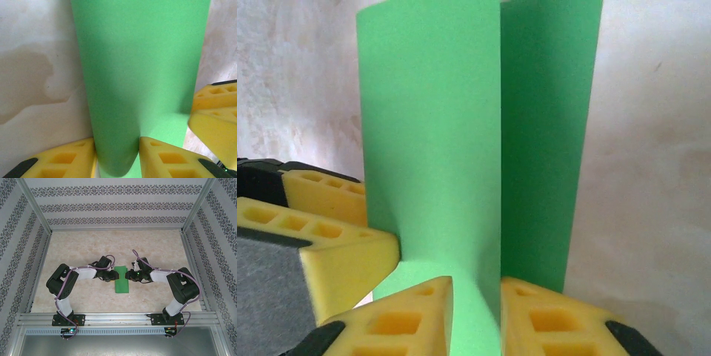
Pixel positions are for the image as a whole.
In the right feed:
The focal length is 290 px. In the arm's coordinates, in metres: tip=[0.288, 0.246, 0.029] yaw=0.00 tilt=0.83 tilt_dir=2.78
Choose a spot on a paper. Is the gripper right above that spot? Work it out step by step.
Paper: at (430, 133)
Spot straight below the gripper: (491, 282)
Error right in the image ≈ -0.025 m
Error up in the image ≈ 0.050 m
Image right, in the arm's axes = (cos(yaw), sin(yaw)) = (cos(0.00), sin(0.00)) = (1.000, 0.000)
Image up, in the arm's axes = (-sin(yaw), cos(yaw)) = (0.000, 1.000)
Move = error right · image right + error up · image up = -0.025 · (1.000, 0.000) + 0.050 · (0.000, 1.000) = (-0.025, 0.050) m
New position = tip + move = (0.288, 0.246) + (-0.025, 0.050) = (0.263, 0.296) m
Distance to move = √((-0.025)² + 0.050²) = 0.056 m
Lined up (within 0.02 m)? 0.056 ≥ 0.02, so no
